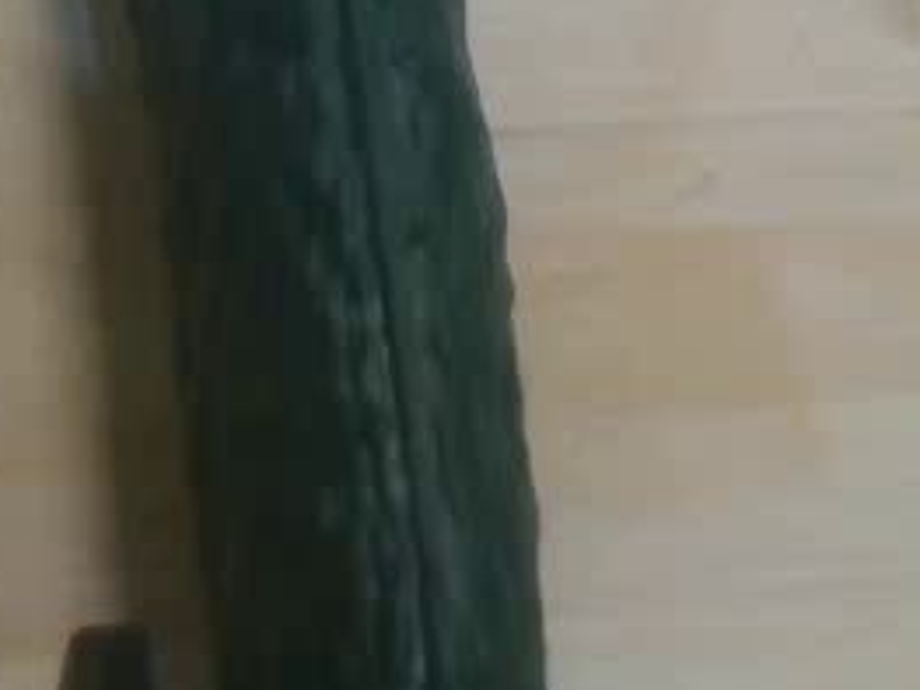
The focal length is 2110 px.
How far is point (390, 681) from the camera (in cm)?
21.3
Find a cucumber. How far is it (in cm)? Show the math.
Pixel: (348, 380)
Edges: (172, 283), (501, 239)
Span in the image = sqrt((501 - 172)^2 + (283 - 239)^2) = 332 px
Real span ≈ 3.8 cm
Depth = focal length * real span / span in the image = 2110 * 3.8 / 332 = 24.2 cm
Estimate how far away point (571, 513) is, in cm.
25.7
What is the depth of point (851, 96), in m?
0.283
